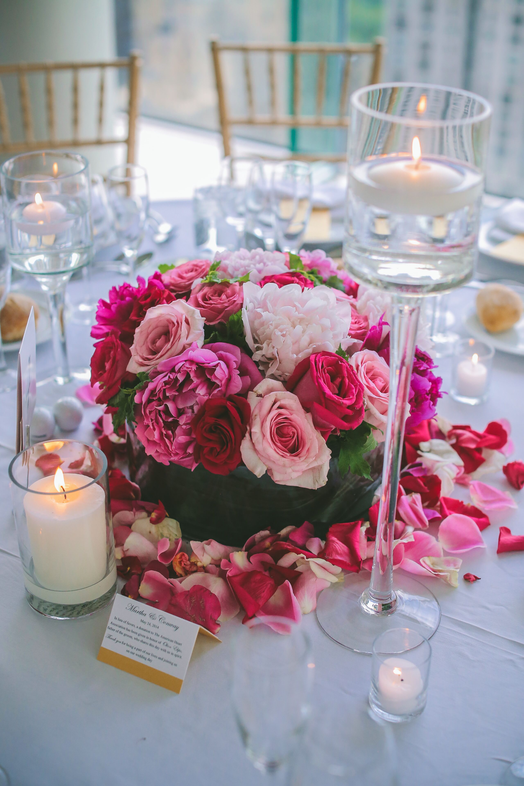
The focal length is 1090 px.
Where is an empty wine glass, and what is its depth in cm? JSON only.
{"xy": [272, 689], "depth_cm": 65.6}
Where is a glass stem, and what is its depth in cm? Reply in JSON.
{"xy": [392, 453], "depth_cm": 78.7}
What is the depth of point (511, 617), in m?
0.860
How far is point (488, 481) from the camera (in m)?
1.017
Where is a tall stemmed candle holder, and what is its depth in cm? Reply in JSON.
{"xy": [411, 267], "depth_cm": 68.9}
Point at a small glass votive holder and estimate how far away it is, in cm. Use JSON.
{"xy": [63, 527], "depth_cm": 81.4}
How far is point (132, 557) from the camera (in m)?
0.889
